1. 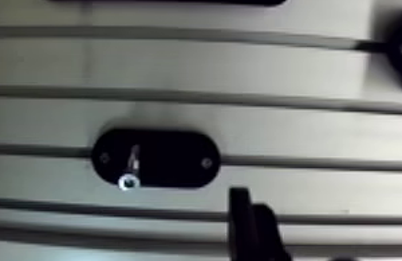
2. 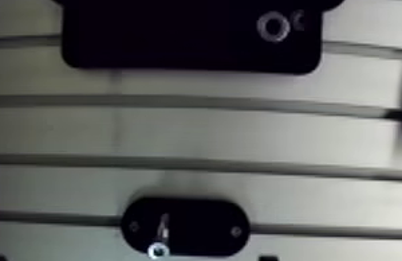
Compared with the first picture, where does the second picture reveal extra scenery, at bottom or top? Top.
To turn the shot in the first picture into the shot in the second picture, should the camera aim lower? No.
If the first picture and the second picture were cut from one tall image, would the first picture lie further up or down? Down.
